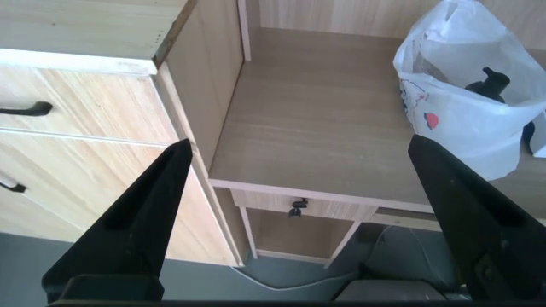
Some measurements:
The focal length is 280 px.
- the bag near (465,101) z-depth: 0.406 m
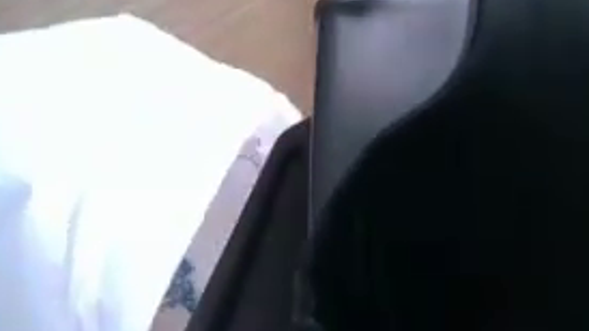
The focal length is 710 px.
- the point at (80,175) z-depth: 0.310 m
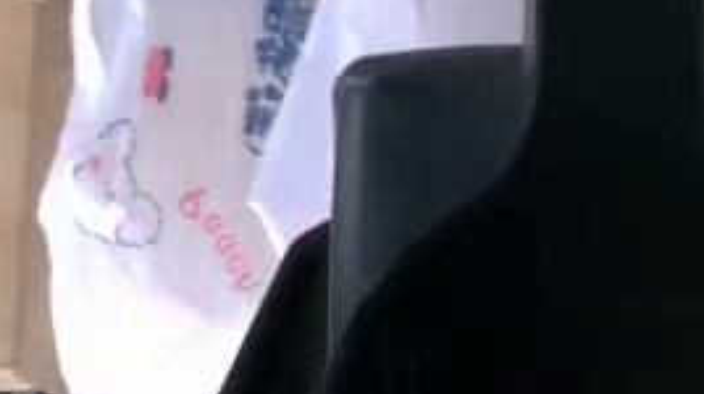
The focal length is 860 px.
- the point at (371,38) z-depth: 0.294 m
